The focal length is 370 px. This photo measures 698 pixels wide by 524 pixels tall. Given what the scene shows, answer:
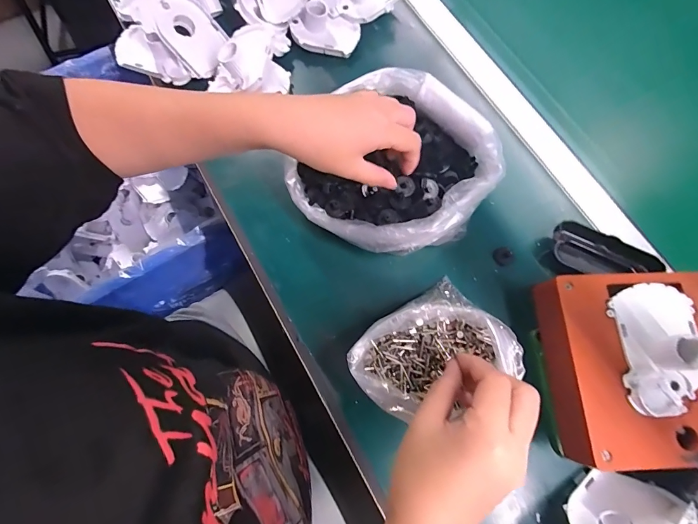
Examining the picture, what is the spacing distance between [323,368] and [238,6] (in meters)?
0.413

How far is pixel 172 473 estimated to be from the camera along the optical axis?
0.195m

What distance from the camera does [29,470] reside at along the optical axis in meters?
0.160

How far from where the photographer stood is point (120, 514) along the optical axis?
0.559 feet

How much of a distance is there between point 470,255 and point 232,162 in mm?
294

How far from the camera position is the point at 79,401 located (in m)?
0.179

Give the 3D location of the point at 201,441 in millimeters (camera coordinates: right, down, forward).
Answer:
(-88, 108, 219)

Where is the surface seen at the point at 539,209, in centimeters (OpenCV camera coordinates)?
(22.0, -6.1, 42.3)

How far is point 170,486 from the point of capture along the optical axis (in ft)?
0.626

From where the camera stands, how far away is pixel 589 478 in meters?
0.325

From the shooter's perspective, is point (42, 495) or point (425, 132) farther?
point (425, 132)

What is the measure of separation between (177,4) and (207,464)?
18.61 inches

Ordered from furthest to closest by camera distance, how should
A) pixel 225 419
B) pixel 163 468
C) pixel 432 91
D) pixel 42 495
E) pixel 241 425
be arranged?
pixel 432 91 → pixel 241 425 → pixel 225 419 → pixel 163 468 → pixel 42 495

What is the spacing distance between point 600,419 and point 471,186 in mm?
219

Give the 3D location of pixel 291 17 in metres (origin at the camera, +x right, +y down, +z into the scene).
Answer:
(-0.070, -0.296, 0.444)

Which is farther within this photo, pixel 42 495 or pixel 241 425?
pixel 241 425

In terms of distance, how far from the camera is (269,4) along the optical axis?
0.447 meters

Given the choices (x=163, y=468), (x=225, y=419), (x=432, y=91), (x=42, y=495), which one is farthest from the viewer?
(x=432, y=91)

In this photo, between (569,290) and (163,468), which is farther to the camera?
(569,290)

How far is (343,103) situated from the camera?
0.933 ft

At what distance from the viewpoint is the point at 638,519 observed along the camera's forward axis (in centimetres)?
29.3

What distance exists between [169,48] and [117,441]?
0.425 metres

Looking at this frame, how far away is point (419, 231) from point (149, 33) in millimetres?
380
